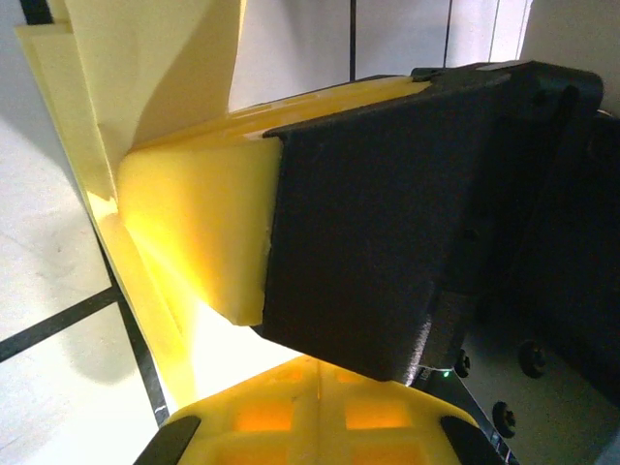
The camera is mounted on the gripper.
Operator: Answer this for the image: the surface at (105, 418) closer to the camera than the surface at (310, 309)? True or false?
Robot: False
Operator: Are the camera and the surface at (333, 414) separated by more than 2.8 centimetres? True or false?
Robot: True
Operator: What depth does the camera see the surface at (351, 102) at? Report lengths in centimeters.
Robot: Approximately 7 centimetres
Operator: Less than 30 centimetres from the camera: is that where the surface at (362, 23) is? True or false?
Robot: True
